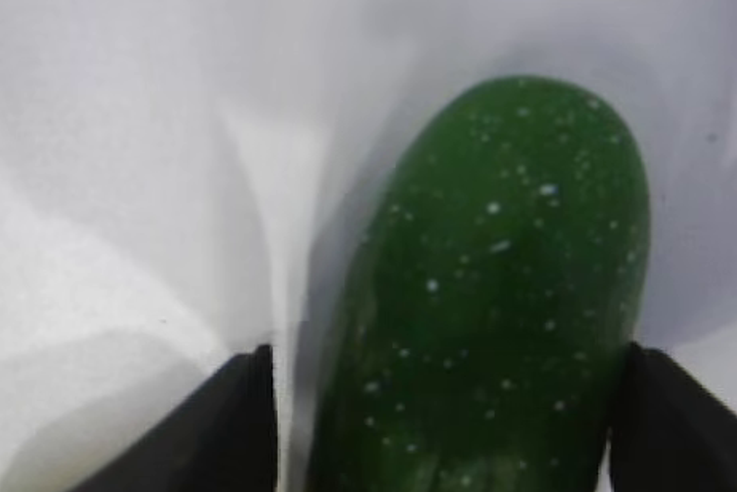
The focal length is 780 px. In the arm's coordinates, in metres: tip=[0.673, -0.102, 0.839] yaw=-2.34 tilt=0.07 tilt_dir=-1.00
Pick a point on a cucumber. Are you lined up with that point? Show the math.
Cucumber: pixel (479, 384)
Where the gripper would land: (442, 405)
Offset right in the image ~ 0.004 m
Offset up in the image ~ 0.016 m
Image right, in the arm's axes = (cos(yaw), sin(yaw)) = (cos(-2.34), sin(-2.34)) = (-0.696, -0.718)
Image up, in the arm's axes = (-sin(yaw), cos(yaw)) = (0.718, -0.696)
Move = offset right * image right + offset up * image up = 0.004 * (-0.696, -0.718) + 0.016 * (0.718, -0.696) = (0.009, -0.014) m
New position = tip + move = (0.673, -0.102) + (0.009, -0.014) = (0.682, -0.116) m
Length of the move = sqrt(0.009**2 + (-0.014)**2) = 0.017 m
Lined up (within 0.02 m)? 0.017 < 0.02, so yes
